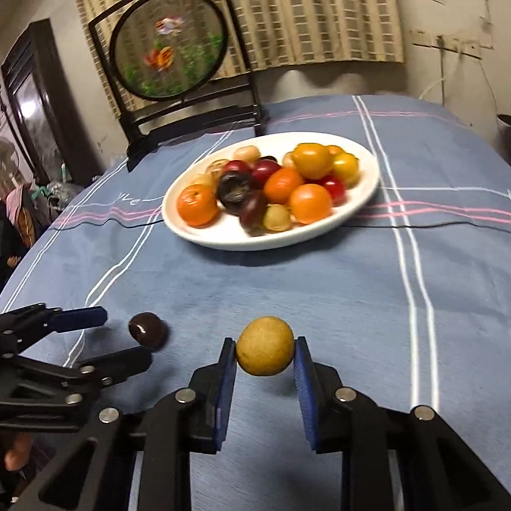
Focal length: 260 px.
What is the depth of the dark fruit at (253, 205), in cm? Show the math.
Actual size ≈ 3.9 cm
Edges: (247, 231), (258, 191)
Size in pixels = √((258 − 247)² + (231 − 191)²) = 41 px
Depth = focal length × actual size ÷ size in pixels = 260 × 3.9 ÷ 41 = 24.7 cm
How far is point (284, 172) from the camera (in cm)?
25.0
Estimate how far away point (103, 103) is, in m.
1.07
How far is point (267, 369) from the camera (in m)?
0.11
